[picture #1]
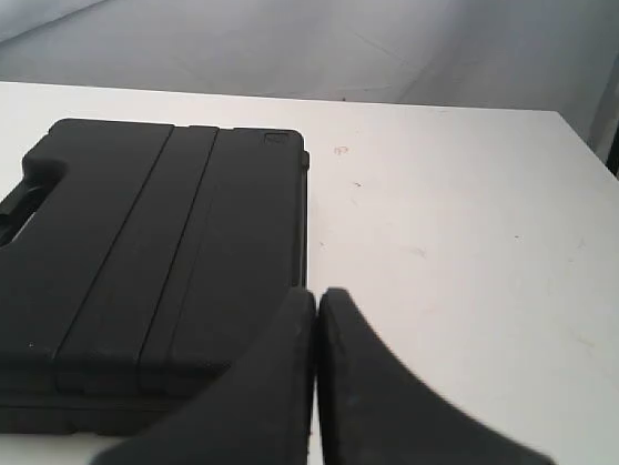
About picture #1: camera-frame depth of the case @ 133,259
32.4 cm

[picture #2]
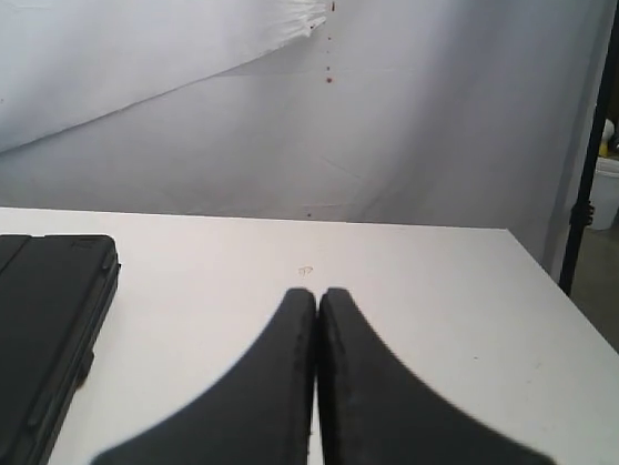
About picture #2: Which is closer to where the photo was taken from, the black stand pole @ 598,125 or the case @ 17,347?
the case

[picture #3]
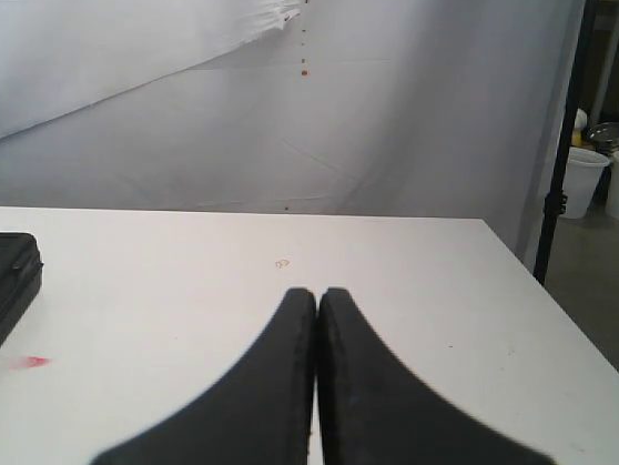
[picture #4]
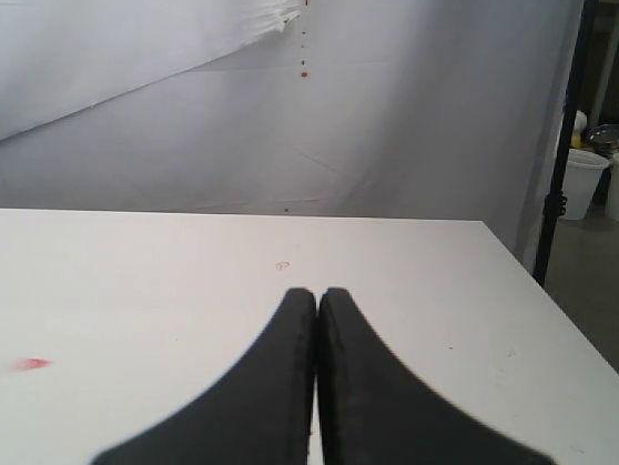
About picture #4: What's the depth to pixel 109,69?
87.6 cm

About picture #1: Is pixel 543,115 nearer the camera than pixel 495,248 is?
no

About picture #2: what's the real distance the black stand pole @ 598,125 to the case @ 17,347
93.9 cm

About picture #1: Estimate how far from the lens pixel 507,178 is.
55.2 cm

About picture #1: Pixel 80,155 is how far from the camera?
41.9 cm

